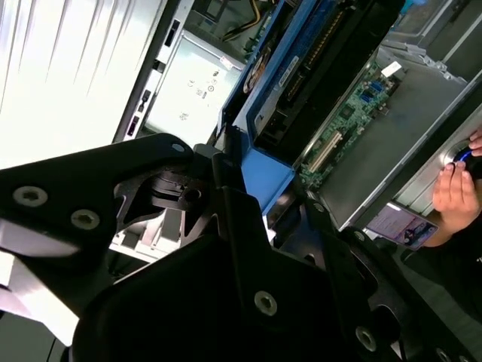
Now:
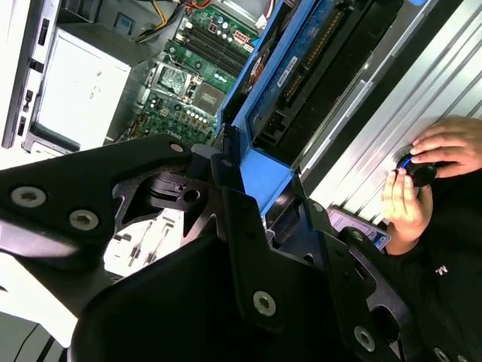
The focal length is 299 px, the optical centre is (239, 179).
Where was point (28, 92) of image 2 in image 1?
[146, 92]
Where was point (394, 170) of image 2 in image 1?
[451, 163]
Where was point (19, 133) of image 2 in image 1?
[130, 133]
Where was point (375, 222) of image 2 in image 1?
[424, 213]
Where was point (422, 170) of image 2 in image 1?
[480, 163]
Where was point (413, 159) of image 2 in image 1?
[473, 152]
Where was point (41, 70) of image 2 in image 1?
[162, 70]
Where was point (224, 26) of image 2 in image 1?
hidden
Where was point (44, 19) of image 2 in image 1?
[175, 21]
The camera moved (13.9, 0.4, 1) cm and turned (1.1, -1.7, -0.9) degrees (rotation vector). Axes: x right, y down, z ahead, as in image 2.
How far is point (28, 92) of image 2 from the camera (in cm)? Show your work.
Match in image 1: (146, 92)
Lens distortion: small
With the camera's turn undone = (146, 92) rotated by (-1.1, 1.7, 0.9) degrees = (157, 98)
Disparity in x = 157 - 28 = 129 px
Pixels from centre = 157 - 239 = -82 px
Depth = (focal length * move right - pixels from centre * move ahead) / disparity = (299 * 13.9 - (-82) * 1) / 129 = (4156.1 - (-82)) / 129 = 4238.1 / 129 = 32.9 cm
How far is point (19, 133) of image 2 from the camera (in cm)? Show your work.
Match in image 1: (130, 133)
Lens distortion: small
With the camera's turn undone = (130, 133) rotated by (-1.1, 1.7, 0.9) degrees = (141, 138)
Disparity in x = 141 - 19 = 122 px
Pixels from centre = 141 - 239 = -98 px
Depth = (focal length * move right - pixels from centre * move ahead) / disparity = (299 * 13.9 - (-98) * 1) / 122 = (4156.1 - (-98)) / 122 = 4254.1 / 122 = 34.9 cm
